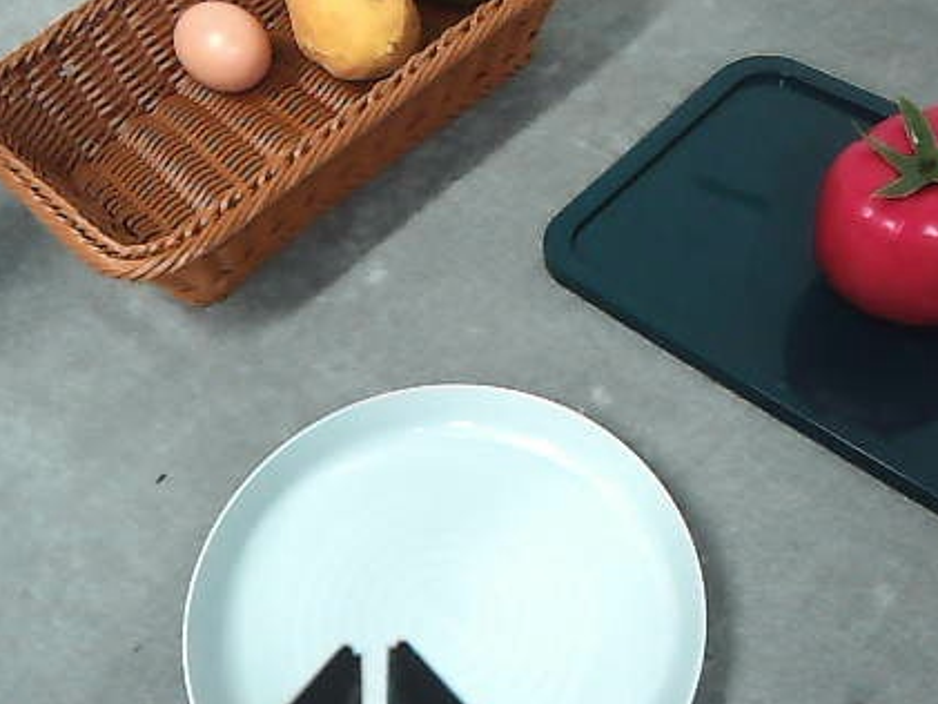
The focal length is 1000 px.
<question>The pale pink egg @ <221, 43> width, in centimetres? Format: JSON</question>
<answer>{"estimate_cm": 5.1}</answer>
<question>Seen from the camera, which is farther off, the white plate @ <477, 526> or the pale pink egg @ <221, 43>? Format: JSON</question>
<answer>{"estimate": "pale pink egg"}</answer>
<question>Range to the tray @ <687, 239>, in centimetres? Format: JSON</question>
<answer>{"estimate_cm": 44.0}</answer>
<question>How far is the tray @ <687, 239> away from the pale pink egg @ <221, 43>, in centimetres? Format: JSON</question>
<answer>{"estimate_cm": 25.4}</answer>
